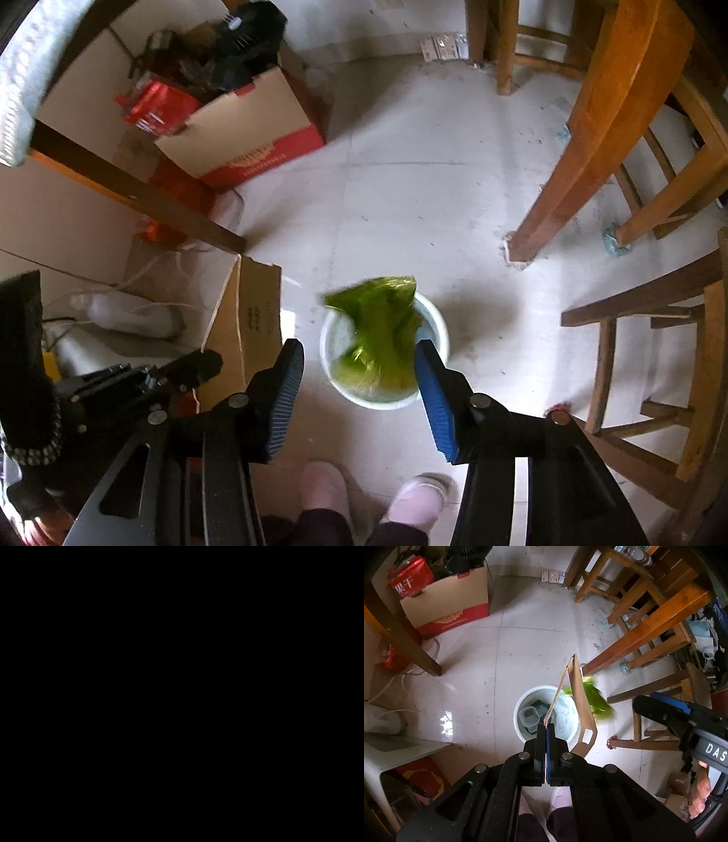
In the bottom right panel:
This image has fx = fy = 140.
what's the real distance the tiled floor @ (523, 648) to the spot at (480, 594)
0.307 m.
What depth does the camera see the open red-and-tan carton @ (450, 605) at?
0.376 m.
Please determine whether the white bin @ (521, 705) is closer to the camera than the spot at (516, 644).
Yes.
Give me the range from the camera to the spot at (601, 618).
0.752 m.
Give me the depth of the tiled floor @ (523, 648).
0.574 m.
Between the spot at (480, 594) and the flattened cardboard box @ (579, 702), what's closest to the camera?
The flattened cardboard box @ (579, 702).
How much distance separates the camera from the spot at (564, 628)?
0.652 m.
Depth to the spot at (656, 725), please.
0.705 m.
